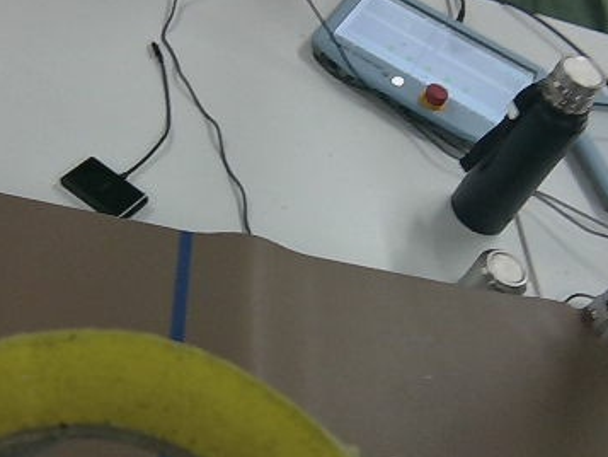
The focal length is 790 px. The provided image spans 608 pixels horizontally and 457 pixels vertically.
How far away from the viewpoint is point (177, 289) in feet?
1.95

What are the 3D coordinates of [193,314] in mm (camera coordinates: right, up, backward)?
(-81, -63, -584)

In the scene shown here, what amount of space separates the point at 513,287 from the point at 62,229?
0.45 metres

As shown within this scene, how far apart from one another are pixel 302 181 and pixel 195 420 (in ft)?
2.42

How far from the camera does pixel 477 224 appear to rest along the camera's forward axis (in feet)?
2.93

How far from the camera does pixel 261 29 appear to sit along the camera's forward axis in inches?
39.51

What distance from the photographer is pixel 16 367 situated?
12.7 cm

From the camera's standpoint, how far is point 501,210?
2.860ft

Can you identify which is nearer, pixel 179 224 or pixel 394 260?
pixel 179 224

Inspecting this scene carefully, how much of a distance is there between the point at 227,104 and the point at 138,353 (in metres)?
0.79

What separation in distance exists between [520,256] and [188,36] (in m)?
0.47

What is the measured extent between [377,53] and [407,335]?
1.607ft

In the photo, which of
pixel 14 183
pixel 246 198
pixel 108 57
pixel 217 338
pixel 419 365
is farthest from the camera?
pixel 108 57

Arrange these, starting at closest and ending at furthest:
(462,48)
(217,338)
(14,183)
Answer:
(217,338) → (14,183) → (462,48)

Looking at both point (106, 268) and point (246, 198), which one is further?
point (246, 198)

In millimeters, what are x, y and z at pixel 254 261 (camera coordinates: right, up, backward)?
(-39, -26, -628)

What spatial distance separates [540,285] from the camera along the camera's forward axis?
0.88 metres

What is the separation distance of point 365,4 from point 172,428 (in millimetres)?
1020

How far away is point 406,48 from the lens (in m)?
1.05

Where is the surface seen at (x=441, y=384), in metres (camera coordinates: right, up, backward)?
(0.107, -0.120, -0.621)

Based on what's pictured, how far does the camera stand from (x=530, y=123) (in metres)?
0.79

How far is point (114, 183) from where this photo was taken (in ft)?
2.50

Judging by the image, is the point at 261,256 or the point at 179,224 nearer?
the point at 261,256
